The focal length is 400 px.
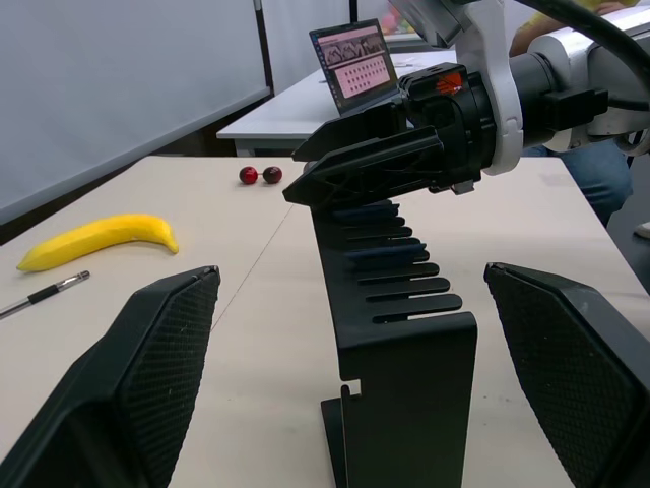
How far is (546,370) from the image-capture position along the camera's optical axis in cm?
7.6

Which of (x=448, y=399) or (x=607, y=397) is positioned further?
(x=448, y=399)

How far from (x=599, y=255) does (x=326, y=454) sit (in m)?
0.358

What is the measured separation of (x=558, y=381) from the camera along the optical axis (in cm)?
7.3

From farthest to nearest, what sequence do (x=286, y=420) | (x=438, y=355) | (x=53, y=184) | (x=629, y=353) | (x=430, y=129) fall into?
(x=53, y=184) → (x=286, y=420) → (x=430, y=129) → (x=438, y=355) → (x=629, y=353)

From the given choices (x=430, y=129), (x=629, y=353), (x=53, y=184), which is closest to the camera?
(x=629, y=353)

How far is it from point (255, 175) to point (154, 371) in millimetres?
631

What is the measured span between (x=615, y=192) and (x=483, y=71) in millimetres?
1152

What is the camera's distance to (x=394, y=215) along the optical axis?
0.176 meters

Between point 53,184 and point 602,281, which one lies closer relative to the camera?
point 602,281

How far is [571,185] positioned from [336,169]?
52.8 cm

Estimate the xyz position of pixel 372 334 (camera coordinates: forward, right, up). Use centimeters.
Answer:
(12.5, 1.6, -2.8)

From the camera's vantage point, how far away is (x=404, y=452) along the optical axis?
0.148m

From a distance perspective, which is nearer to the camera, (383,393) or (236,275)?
(383,393)

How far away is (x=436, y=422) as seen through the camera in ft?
0.467

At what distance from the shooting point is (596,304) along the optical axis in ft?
0.229

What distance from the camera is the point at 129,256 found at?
0.514 metres

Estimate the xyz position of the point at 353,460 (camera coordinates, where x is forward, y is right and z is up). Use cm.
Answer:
(14.6, 1.3, -7.9)

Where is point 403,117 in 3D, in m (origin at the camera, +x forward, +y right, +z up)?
(0.214, 0.045, 0.069)

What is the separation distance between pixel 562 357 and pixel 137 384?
0.073m

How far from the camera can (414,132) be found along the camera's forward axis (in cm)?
17.4

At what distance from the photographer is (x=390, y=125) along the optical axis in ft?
0.725

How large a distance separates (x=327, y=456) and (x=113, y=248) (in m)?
0.416
